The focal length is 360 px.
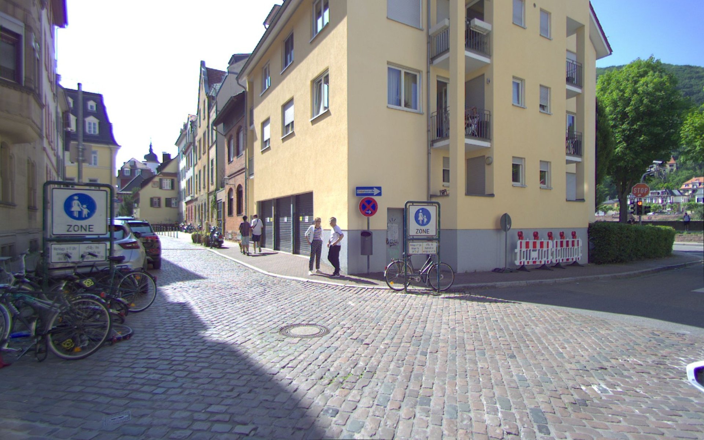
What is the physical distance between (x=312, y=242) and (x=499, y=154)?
7121 mm

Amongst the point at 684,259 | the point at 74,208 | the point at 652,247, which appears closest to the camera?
the point at 74,208

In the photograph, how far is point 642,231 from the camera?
17.5 metres

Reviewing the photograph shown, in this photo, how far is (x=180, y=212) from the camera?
2211 inches

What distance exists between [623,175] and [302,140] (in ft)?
129

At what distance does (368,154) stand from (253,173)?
10317mm

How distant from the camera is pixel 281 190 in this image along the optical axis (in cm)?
1573

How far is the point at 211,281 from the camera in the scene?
342 inches

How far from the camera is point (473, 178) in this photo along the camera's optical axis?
42.9ft

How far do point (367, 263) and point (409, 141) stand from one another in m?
4.21

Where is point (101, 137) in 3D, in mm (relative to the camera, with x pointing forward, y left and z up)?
(38630, 27129, 8733)

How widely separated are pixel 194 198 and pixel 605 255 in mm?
39530

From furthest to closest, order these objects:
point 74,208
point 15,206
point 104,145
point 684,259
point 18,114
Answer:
point 104,145
point 684,259
point 15,206
point 18,114
point 74,208

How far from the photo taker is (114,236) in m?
7.31

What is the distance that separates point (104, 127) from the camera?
129ft

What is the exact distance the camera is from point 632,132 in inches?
1396

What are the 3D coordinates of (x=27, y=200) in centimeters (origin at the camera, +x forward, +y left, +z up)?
(1532, 1388, 93)

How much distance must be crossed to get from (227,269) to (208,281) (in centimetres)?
268

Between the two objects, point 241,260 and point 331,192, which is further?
point 241,260

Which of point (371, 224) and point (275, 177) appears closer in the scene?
point (371, 224)

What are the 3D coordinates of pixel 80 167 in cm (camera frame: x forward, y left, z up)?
(3756, 2857, 556)

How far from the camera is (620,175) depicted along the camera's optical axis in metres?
39.0
